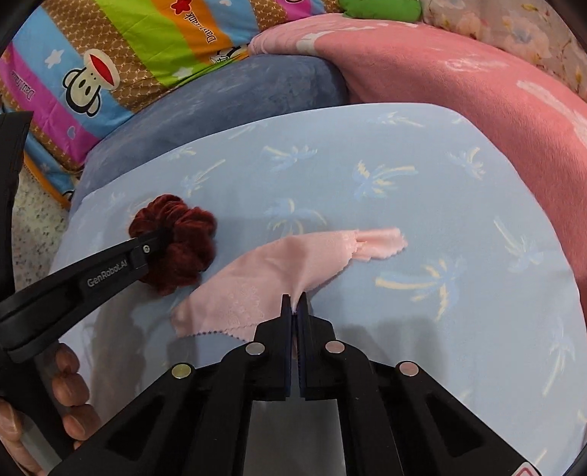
[request] Which of point <267, 176> and point <234, 432> is the camera farther from?
(A) point <234, 432>
(B) point <267, 176>
[reply] (B) point <267, 176>
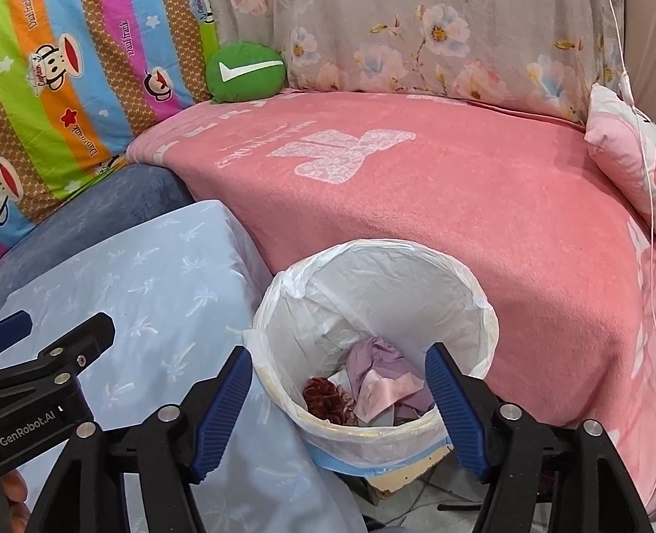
[request] Which of point <529, 290> and point <544, 227> is the camera farther from?
(A) point <529, 290>
(B) point <544, 227>
[reply] (B) point <544, 227>
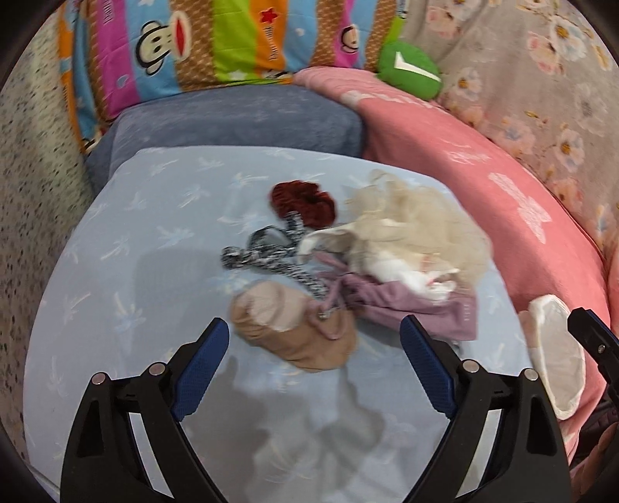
[request] Which of point <397, 301> and point <118, 255> is the camera farther from?
(A) point <118, 255>
(B) point <397, 301>
[reply] (A) point <118, 255>
